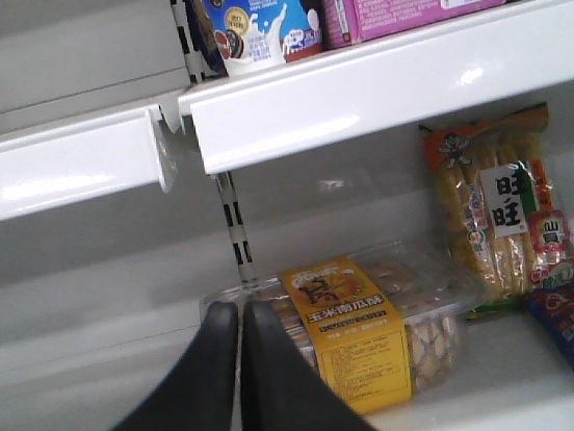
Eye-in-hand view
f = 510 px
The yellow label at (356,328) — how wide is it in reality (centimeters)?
about 6.9 centimeters
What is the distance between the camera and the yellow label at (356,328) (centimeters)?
about 39.1 centimeters
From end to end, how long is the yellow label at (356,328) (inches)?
about 5.7 inches
